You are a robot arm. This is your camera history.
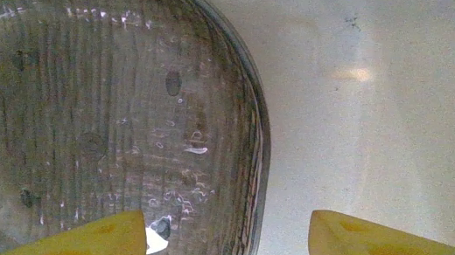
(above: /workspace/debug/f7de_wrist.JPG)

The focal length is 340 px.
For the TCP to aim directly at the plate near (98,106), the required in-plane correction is 2.1 inches to the left and 0.3 inches up.
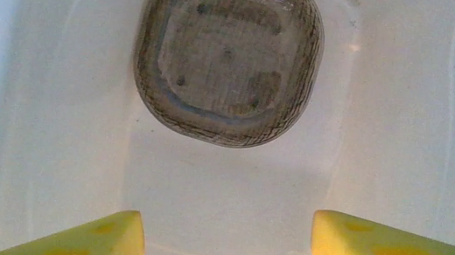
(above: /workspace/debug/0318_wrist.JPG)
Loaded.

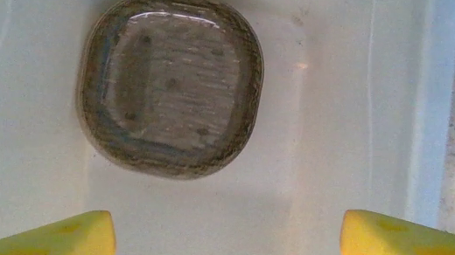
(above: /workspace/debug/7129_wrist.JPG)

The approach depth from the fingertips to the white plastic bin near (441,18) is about 3.4 inches.
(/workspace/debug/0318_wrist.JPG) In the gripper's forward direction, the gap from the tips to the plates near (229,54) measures 8.4 inches.
